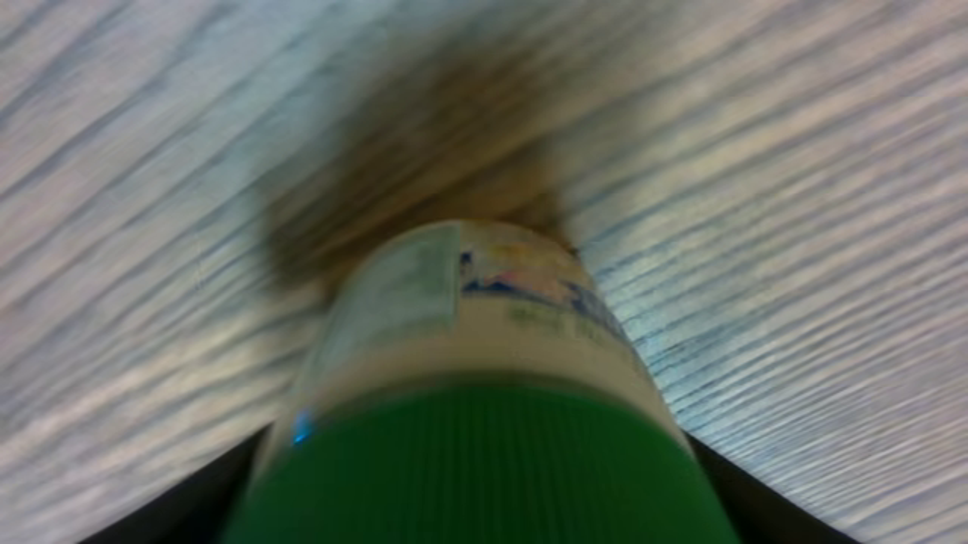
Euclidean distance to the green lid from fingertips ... 0.043m
